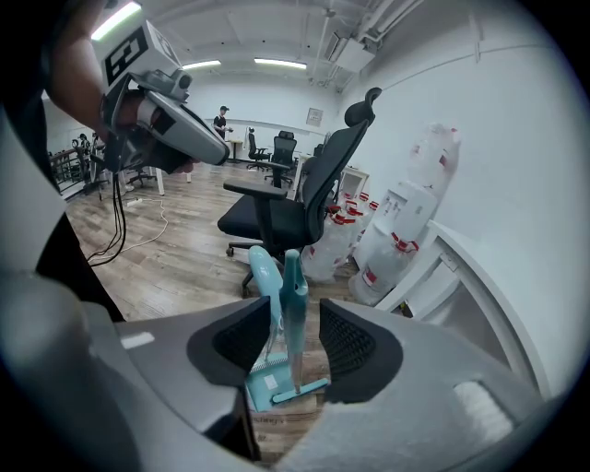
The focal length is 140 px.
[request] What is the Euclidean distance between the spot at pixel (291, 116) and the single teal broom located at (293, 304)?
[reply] Around 5.211m.
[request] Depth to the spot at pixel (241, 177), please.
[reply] Around 2.898m.
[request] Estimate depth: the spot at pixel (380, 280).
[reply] Around 0.821m.
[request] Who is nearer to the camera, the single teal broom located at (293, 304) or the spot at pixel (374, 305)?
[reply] The single teal broom located at (293, 304).
